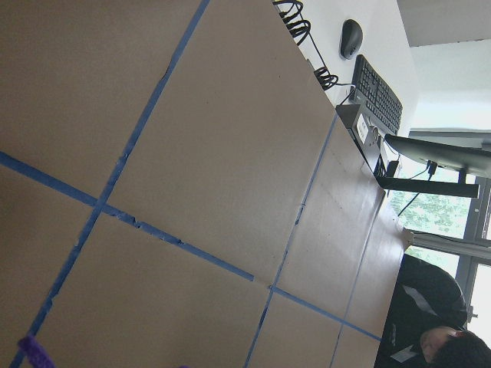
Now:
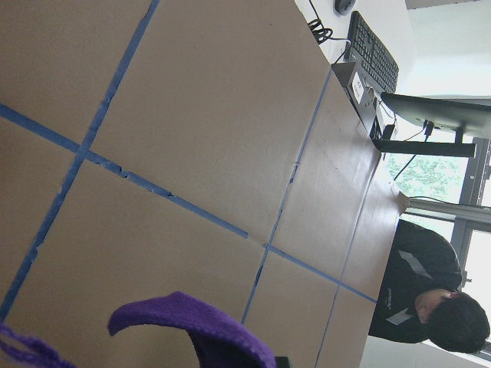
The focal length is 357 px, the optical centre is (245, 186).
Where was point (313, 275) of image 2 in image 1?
[317, 315]
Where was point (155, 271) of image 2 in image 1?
[162, 317]
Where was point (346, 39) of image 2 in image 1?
[351, 84]
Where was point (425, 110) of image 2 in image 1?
[428, 152]
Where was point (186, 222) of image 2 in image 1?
[194, 268]
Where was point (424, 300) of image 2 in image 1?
[430, 338]
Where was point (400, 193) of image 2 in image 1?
[404, 229]
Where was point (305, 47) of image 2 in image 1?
[312, 95]
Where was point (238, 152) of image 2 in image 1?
[246, 197]
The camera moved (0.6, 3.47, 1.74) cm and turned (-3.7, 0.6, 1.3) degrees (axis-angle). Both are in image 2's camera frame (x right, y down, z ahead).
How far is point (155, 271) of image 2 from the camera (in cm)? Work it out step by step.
Same point in image 1: (162, 317)
Lens distortion: small
Corrected for the turn = (162, 317) rotated by (3.7, -0.6, -1.3) degrees = (163, 294)
Parallax in y = 294 − 271 = 23 px
Pixels from centre = 294 − 186 = 108 px
Depth = (focal length × move down − pixels from centre × move ahead) / parallax = (357 × 3.47 − 108 × 1.74) / 23 = (1238.79 − 187.92) / 23 = 1050.87 / 23 = 45.7 cm
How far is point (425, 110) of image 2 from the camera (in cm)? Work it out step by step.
Same point in image 1: (428, 152)
Lens distortion: small
Corrected for the turn = (428, 152) rotated by (3.7, -0.6, -1.3) degrees = (424, 125)
Parallax in y = 125 − 110 = 15 px
Pixels from centre = 125 − 186 = -61 px
Depth = (focal length × move down − pixels from centre × move ahead) / parallax = (357 × 3.47 − (-61) × 1.74) / 15 = (1238.79 − (-106.14)) / 15 = 1344.93 / 15 = 89.7 cm
